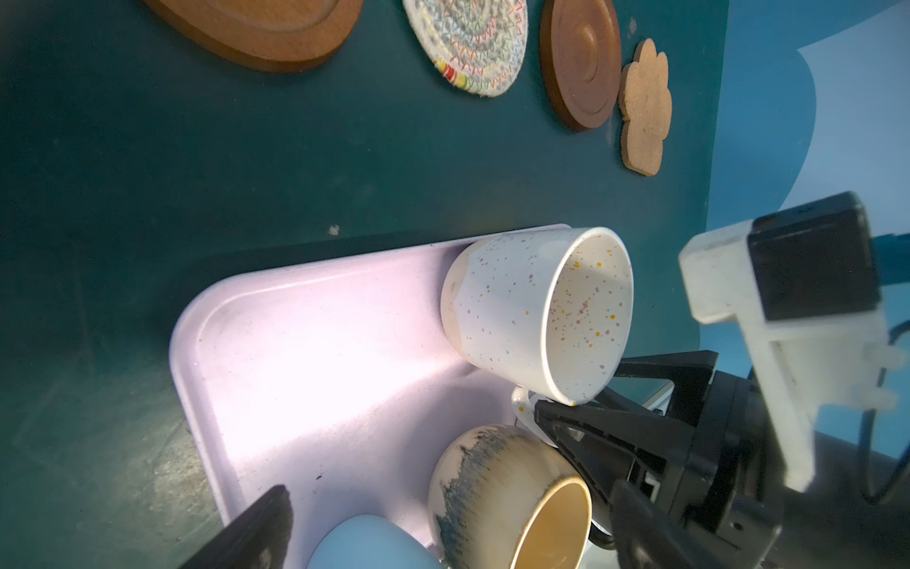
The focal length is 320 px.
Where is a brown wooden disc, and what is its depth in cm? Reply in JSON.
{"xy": [579, 26], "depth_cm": 26.1}
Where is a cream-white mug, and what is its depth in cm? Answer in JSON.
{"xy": [535, 307], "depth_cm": 15.0}
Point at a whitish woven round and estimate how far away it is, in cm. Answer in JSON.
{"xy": [472, 34], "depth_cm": 20.2}
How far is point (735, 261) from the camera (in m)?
0.114
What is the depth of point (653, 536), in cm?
7.1
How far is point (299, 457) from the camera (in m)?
0.180
